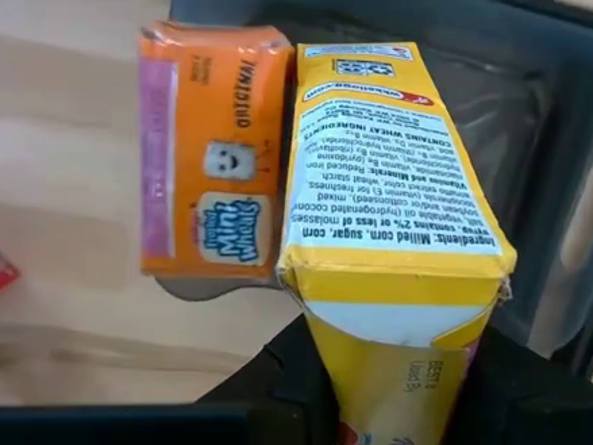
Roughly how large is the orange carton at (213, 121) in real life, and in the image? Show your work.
True span ≈ 6.8 cm
Edges: (209, 276), (216, 27)
Span in the image = √((216 - 209)² + (276 - 27)²) = 249 px
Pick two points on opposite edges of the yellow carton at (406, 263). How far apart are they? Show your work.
True span ≈ 3.5 cm
Edges: (277, 267), (515, 261)
Span in the image = √((515 - 277)² + (267 - 261)²) = 238 px
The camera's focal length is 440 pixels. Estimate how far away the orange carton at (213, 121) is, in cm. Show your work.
Distance from the camera = focal length × true span / span in the image = 440 × 6.8 / 249 = 12.0 cm
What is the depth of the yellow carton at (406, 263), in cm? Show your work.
Distance from the camera = focal length × true span / span in the image = 440 × 3.5 / 238 = 6.5 cm
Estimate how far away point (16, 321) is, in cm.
26.4
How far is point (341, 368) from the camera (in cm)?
7.0
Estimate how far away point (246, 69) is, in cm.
11.4
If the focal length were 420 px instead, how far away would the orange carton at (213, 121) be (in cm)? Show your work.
Distance from the camera = focal length × true span / span in the image = 420 × 6.8 / 249 = 11.5 cm
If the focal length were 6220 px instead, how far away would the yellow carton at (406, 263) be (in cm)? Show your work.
Distance from the camera = focal length × true span / span in the image = 6220 × 3.5 / 238 = 91.5 cm
